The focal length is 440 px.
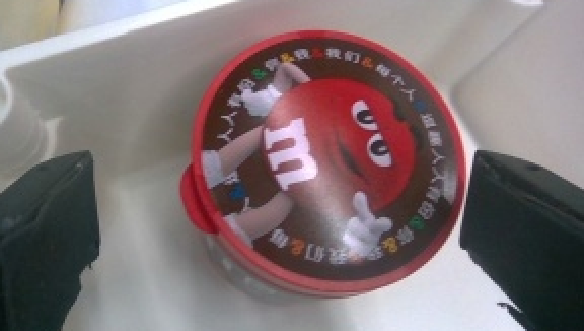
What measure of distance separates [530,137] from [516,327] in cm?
7.2

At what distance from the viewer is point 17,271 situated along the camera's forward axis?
61 millimetres

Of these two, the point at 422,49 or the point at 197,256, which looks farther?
the point at 422,49

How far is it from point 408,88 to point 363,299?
8.9 centimetres

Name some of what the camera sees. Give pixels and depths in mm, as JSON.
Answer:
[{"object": "red-lidded candy tub", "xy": [331, 161], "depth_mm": 99}]

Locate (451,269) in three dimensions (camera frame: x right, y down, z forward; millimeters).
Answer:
(60, 40, 178)

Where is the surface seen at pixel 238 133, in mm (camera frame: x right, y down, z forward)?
(-12, -7, 99)

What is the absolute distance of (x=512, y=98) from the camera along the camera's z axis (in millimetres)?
182

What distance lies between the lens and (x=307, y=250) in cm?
9.3

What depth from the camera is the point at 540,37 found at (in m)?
0.17

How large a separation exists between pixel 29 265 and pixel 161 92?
7.0 cm

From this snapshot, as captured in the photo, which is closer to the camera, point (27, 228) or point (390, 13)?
point (27, 228)

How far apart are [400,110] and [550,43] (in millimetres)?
90

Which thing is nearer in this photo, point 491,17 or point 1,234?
point 1,234

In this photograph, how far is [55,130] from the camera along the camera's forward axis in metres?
0.11

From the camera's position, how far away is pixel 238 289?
158mm

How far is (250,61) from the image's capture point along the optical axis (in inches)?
4.17

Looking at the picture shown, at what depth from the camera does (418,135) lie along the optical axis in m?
0.11
